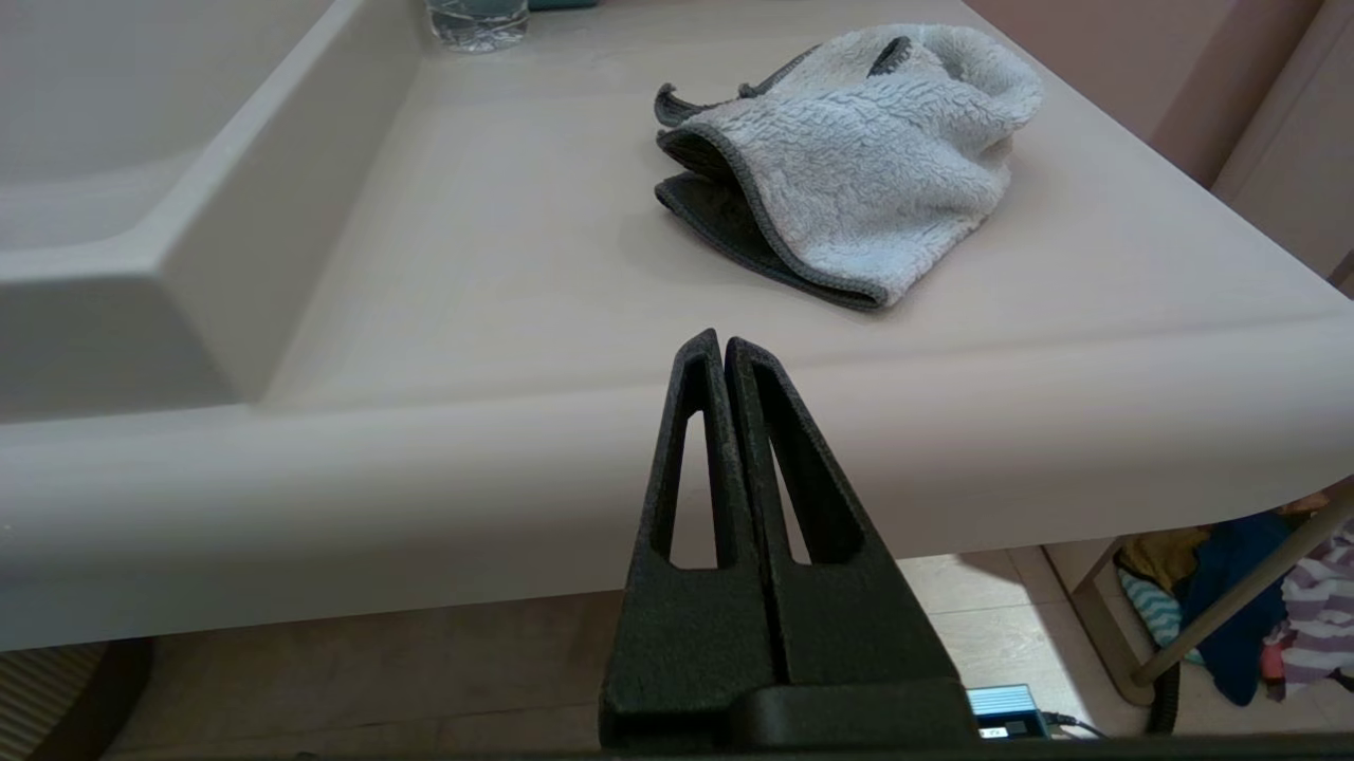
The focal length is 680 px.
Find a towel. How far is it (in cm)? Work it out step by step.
Pixel: (858, 175)
Opposite edges: (686, 221), (1022, 126)
Span in pixels = √((1022 − 686)² + (221 − 126)²) = 349 px
Actual span ≈ 13.4 cm
Depth = focal length × actual span ÷ span in pixels = 680 × 13.4 ÷ 349 = 26.1 cm
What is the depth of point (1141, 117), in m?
0.694
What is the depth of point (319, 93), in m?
0.292
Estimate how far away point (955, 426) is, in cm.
20.9
